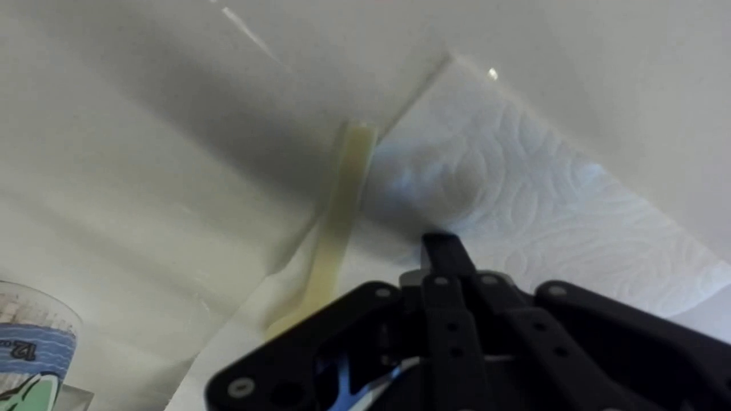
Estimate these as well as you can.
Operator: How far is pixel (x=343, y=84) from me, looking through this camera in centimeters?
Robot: 12.4
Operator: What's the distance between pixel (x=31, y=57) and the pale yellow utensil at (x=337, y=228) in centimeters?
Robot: 10.7
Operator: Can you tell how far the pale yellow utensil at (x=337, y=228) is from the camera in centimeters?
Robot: 16.5
